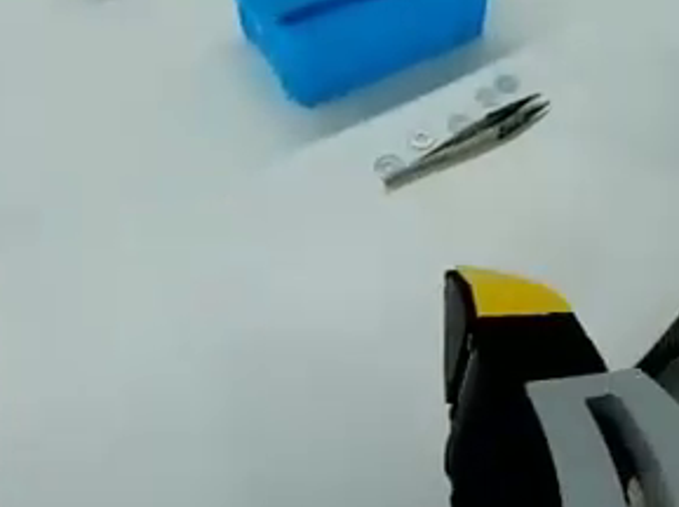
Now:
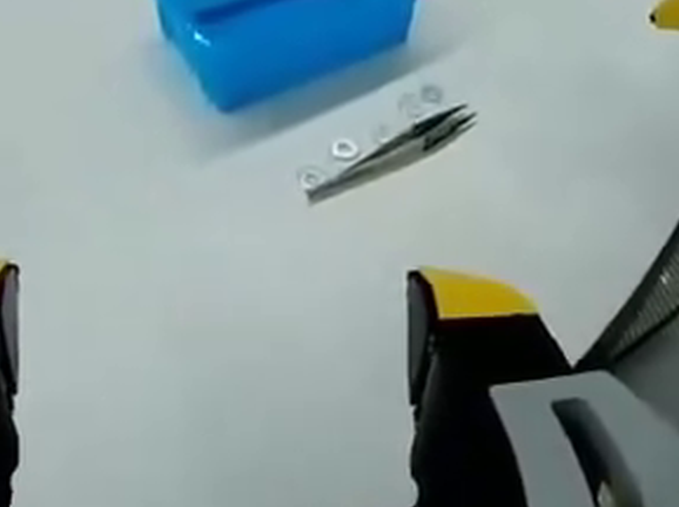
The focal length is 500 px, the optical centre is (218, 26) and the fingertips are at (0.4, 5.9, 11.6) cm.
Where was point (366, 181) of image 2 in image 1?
[443, 169]
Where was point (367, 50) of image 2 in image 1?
[443, 43]
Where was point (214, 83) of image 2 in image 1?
[296, 80]
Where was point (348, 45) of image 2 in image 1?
[424, 39]
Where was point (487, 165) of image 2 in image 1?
[561, 151]
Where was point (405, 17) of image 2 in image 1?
[479, 10]
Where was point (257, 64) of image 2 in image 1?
[336, 60]
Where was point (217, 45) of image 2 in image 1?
[297, 44]
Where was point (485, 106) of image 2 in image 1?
[557, 95]
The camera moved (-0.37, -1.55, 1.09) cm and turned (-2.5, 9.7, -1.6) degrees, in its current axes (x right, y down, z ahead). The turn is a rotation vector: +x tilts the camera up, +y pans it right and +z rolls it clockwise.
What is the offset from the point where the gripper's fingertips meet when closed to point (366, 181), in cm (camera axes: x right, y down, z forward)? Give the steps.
In image 1: (443, 169)
Lens distortion: too large to triangulate
Depth: about 25.9 cm
Right of the camera: about 8.2 cm
Down from the camera: about 8.6 cm
Offset = (right, down, depth) - fingertips = (8.2, 8.6, 25.9) - (0.4, 5.9, 11.6) = (7.8, 2.7, 14.3) cm
Would the fingertips close on that exact spot? no
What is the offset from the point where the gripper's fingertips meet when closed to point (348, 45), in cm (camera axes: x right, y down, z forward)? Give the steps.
In image 1: (424, 39)
Lens distortion: small
Corrected for the turn = (424, 39) rotated by (2.5, -9.7, 1.6) degrees = (330, 21)
Disparity in y = 21 - 45 = -24 px
Pixels from centre = 21 - 26 = -5 px
Depth = (focal length * move down - pixels from centre * move ahead) / disparity = (500 * (-1.55) - (-5) * 1.09) / (-24) = (-775 - (-5.45)) / (-24) = -769.55 / (-24) = 32.1 cm
Right of the camera: about 8.6 cm
Down from the camera: about 1.2 cm
Offset = (right, down, depth) - fingertips = (8.6, 1.2, 32.1) - (0.4, 5.9, 11.6) = (8.2, -4.7, 20.5) cm
Would the fingertips close on that exact spot? no
